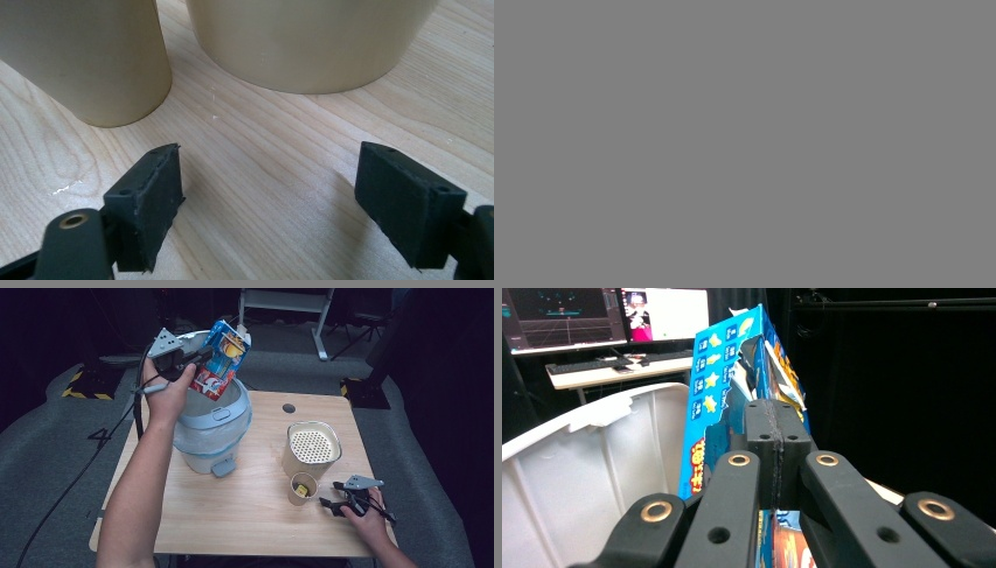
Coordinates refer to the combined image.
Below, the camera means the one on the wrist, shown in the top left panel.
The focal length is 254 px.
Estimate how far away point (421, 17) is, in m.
0.107
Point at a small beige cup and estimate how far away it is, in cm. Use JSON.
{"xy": [87, 57], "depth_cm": 8.4}
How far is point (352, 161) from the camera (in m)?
0.112
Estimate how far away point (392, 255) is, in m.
0.093
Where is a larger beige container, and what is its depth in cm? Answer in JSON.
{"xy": [309, 39], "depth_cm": 10.2}
